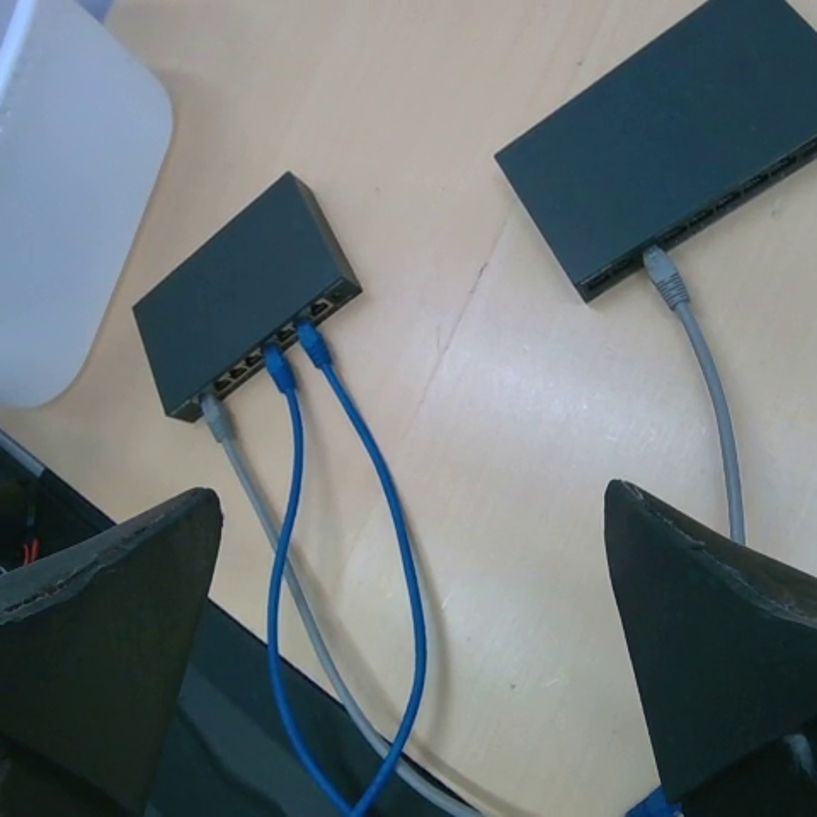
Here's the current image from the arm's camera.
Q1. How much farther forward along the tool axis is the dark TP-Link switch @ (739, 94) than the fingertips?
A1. approximately 24.8 cm

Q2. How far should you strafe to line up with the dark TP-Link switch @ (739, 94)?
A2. right 15.6 cm

